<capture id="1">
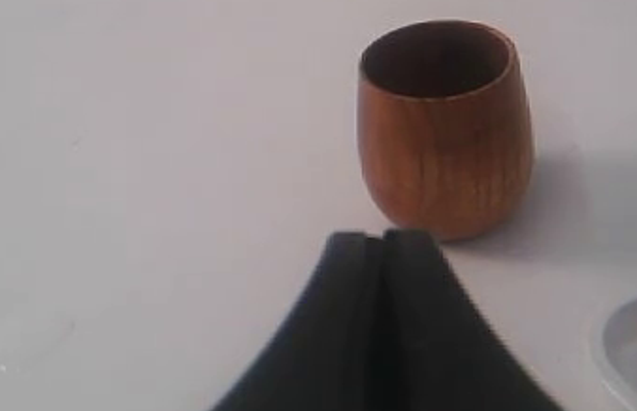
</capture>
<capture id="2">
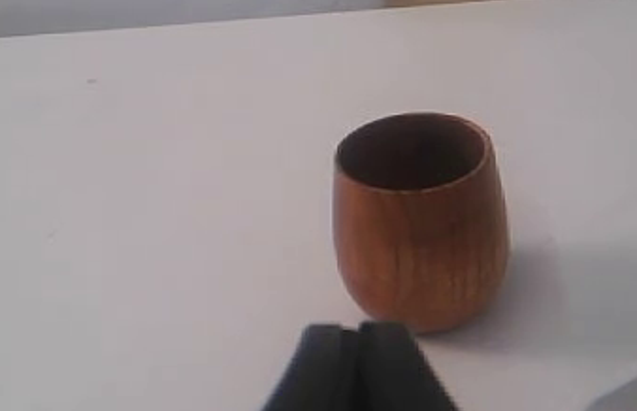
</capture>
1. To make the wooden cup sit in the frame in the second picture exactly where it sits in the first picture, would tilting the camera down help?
Yes
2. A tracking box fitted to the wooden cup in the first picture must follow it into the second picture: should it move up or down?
Down
